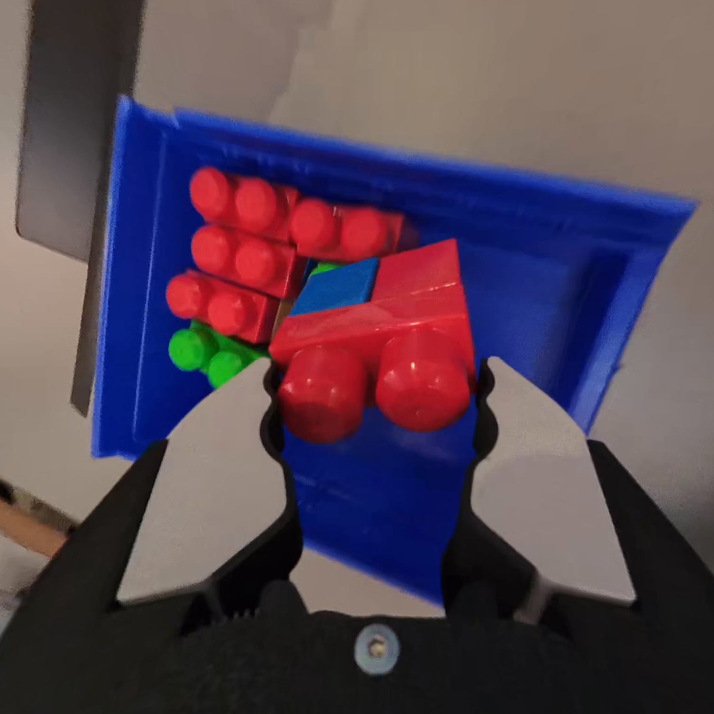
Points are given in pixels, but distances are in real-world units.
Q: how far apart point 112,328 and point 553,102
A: Approximately 30.8 cm
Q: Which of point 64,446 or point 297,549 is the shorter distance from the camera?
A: Point 297,549
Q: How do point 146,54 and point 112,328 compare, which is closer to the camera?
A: Point 112,328
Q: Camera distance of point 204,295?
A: Approximately 25.2 cm
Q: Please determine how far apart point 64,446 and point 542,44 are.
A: Approximately 54.1 cm
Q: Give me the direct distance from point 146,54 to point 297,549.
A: Approximately 41.0 cm
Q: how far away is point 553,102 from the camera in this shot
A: Approximately 24.2 cm
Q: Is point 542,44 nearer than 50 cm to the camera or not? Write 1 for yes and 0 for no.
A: 1
